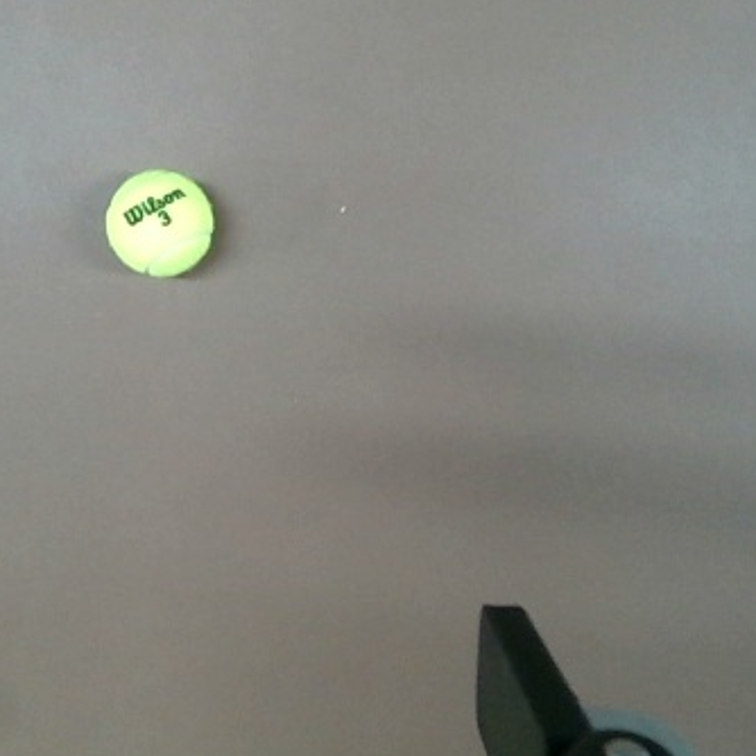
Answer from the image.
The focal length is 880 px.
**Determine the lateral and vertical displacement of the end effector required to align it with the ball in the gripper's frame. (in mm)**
62mm left and 94mm up

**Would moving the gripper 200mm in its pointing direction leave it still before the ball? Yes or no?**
yes

